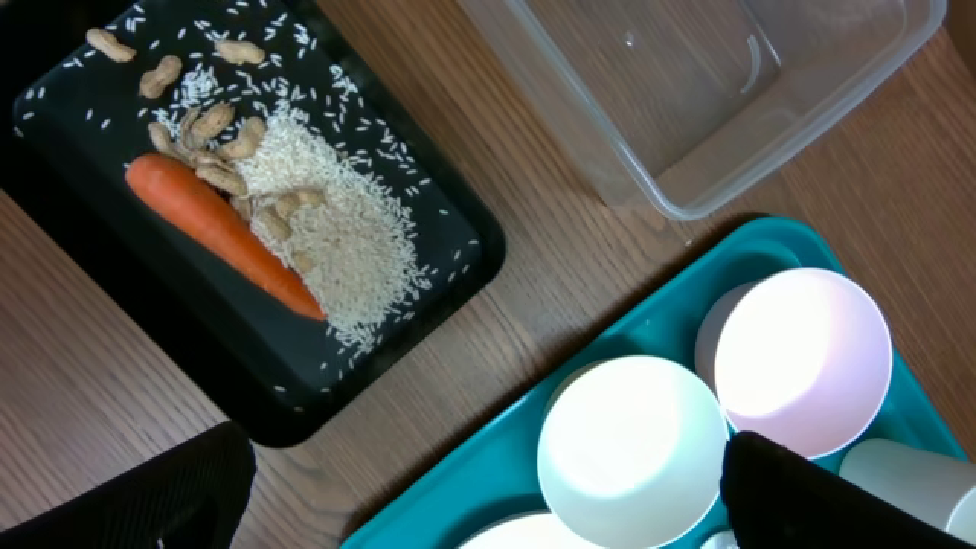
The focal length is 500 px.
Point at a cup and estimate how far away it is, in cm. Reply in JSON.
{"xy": [795, 337], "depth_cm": 33.2}
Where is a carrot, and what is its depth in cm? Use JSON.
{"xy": [168, 185], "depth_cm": 27.4}
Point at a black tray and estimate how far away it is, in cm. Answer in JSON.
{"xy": [252, 351], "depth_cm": 30.9}
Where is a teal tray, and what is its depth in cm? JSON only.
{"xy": [479, 487], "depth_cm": 33.0}
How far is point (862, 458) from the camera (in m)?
0.34
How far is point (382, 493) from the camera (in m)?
0.33
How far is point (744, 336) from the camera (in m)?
0.33
